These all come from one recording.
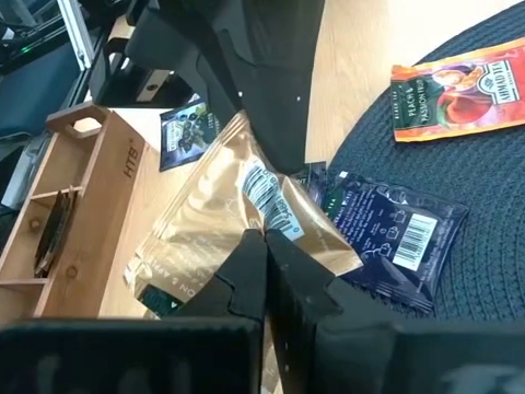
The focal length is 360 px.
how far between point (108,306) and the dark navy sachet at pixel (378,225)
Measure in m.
0.206 metres
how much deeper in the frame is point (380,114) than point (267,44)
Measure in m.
0.131 metres
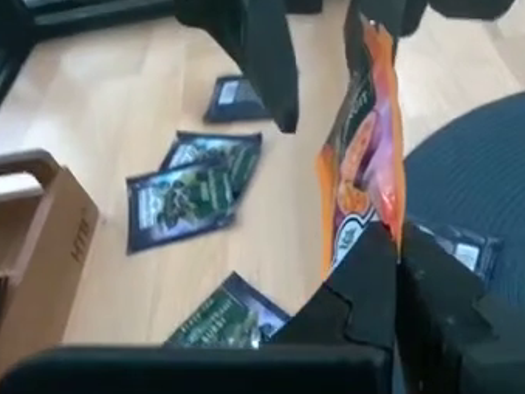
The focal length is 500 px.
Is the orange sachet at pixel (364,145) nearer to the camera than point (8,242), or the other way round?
the orange sachet at pixel (364,145)
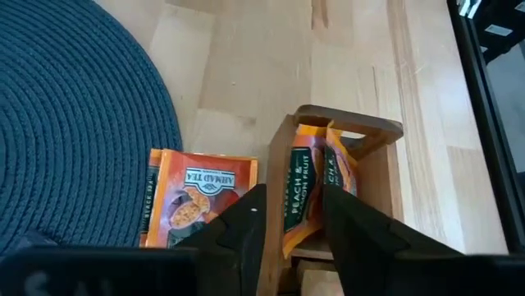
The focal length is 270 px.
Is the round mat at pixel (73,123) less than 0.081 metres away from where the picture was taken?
no
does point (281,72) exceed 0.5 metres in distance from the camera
no
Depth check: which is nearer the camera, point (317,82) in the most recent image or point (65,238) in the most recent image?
point (65,238) in the most recent image
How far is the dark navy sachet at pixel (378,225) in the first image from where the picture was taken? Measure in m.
0.209 metres
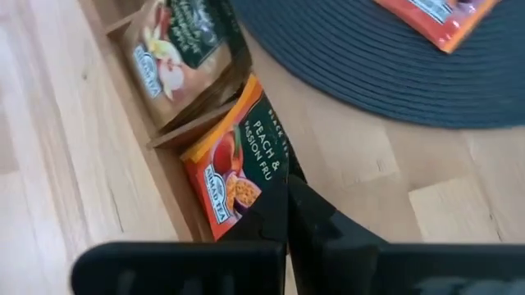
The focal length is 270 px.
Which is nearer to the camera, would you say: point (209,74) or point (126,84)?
point (209,74)
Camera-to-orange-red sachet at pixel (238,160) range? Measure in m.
0.134 metres
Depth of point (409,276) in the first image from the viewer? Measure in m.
0.190 metres
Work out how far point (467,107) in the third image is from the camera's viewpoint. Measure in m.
0.281 metres
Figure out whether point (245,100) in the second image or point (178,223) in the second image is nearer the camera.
point (178,223) in the second image
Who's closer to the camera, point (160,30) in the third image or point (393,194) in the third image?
point (393,194) in the third image
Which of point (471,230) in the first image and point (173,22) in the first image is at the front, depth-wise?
point (173,22) in the first image
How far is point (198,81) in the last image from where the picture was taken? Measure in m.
0.140 metres
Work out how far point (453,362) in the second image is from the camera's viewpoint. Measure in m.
0.063 metres
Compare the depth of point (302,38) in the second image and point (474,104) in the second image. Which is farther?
point (302,38) in the second image
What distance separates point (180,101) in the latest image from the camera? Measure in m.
0.151 metres
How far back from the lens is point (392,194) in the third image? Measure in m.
0.166 metres
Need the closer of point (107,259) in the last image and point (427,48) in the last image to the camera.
point (107,259) in the last image
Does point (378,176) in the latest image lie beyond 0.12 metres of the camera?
yes
